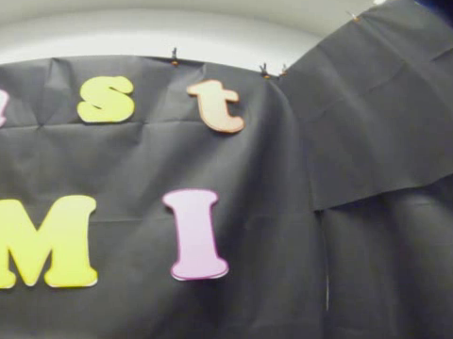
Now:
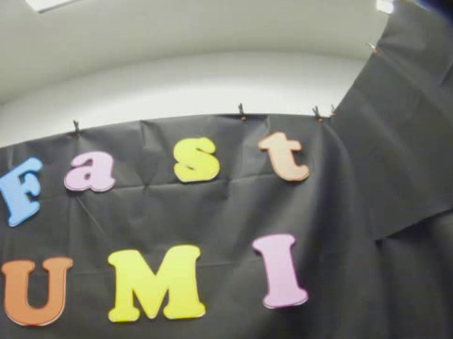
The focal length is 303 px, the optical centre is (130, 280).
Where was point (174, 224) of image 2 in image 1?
[67, 170]
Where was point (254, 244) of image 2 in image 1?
[165, 199]
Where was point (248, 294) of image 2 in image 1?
[152, 260]
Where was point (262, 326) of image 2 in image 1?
[168, 302]
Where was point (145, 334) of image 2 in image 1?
[23, 306]
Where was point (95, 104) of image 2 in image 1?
[11, 48]
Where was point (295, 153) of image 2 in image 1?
[230, 104]
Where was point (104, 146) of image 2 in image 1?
[2, 84]
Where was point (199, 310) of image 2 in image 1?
[89, 277]
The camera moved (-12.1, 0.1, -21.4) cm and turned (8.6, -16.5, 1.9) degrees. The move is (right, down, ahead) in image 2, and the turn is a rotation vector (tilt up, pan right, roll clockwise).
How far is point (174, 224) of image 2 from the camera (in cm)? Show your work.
Match in image 1: (67, 170)
Lens distortion: too large to triangulate
Depth ≈ 117.7 cm
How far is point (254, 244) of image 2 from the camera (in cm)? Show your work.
Match in image 1: (165, 199)
Lens distortion: too large to triangulate
Depth ≈ 107.5 cm
